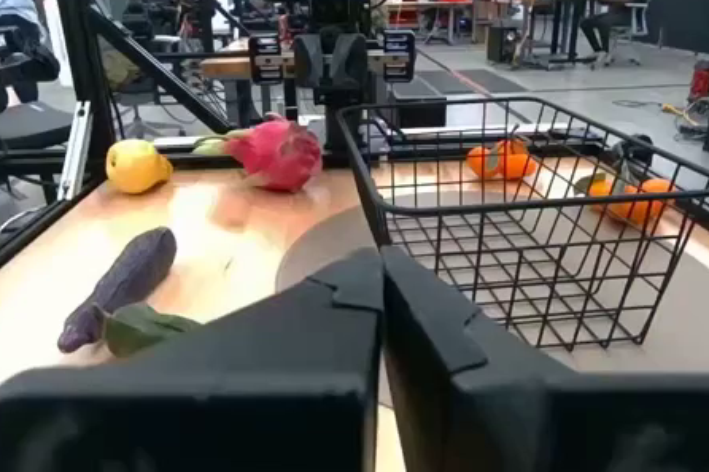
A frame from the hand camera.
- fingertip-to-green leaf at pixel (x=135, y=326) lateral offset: Left: 0.145 m
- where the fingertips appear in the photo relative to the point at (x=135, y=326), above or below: Above
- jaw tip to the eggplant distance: 0.367 m
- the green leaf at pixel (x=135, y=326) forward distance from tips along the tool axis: 0.201 m
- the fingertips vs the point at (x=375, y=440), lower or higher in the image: Higher
